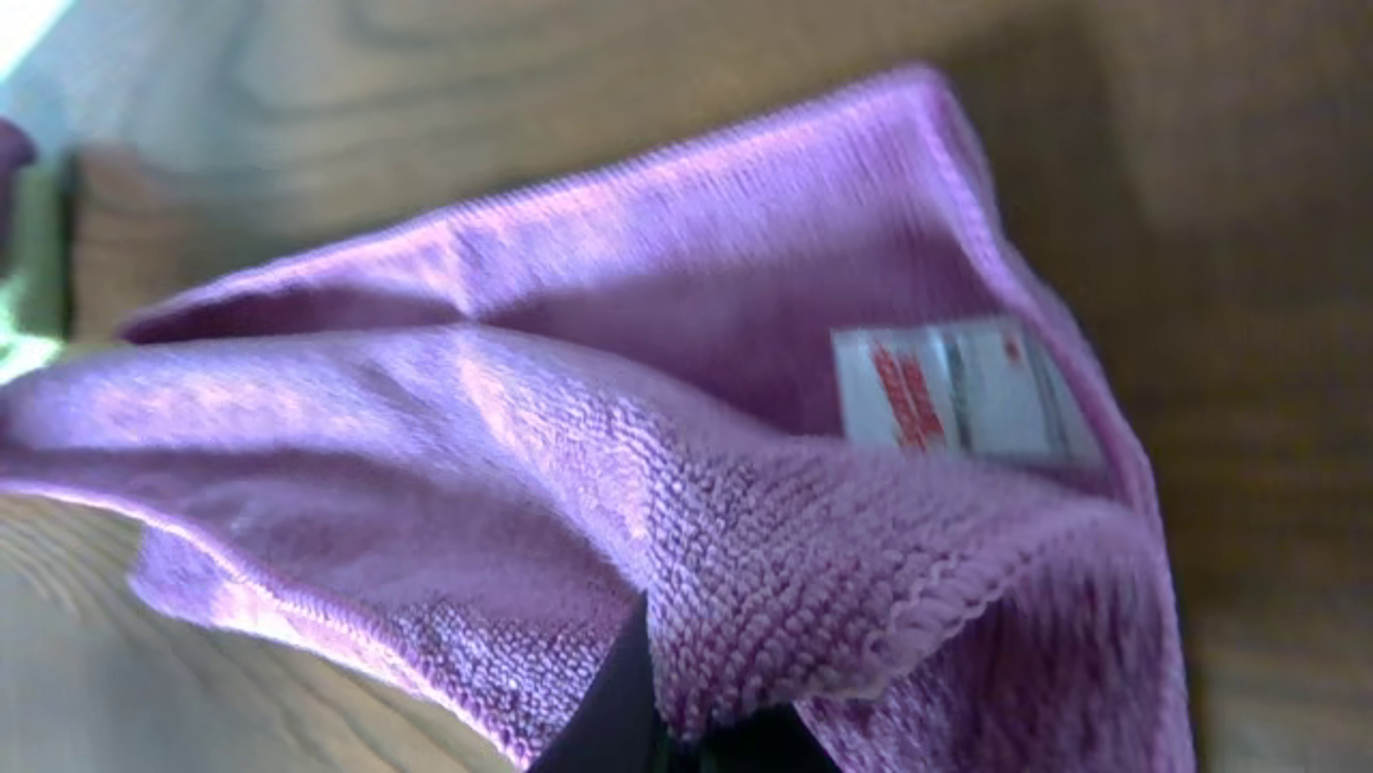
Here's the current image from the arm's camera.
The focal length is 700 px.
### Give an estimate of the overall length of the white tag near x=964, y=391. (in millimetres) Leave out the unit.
34

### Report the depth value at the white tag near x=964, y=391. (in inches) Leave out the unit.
4.1

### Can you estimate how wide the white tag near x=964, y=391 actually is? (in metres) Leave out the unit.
0.020

